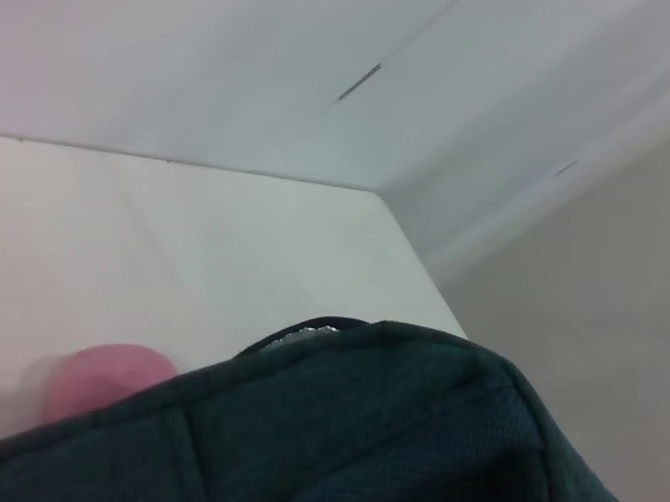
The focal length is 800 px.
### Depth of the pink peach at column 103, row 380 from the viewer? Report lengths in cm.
40 centimetres.

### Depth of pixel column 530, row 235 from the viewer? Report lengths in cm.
143 centimetres.

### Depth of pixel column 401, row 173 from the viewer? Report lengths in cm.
88 centimetres.

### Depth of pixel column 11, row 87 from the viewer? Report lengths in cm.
43 centimetres.

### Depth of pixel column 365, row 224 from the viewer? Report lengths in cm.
85 centimetres.

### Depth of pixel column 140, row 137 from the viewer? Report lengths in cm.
54 centimetres.

